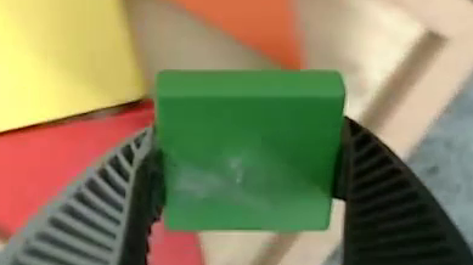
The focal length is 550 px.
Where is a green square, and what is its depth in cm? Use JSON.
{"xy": [248, 139], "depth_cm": 11.2}
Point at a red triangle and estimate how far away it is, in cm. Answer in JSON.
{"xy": [0, 178], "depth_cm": 13.8}
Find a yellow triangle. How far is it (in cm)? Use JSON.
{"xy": [29, 45], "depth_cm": 12.8}
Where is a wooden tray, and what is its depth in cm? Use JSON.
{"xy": [405, 38], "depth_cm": 12.6}
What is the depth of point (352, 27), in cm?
12.5
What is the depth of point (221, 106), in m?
0.109
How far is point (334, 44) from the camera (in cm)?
12.7
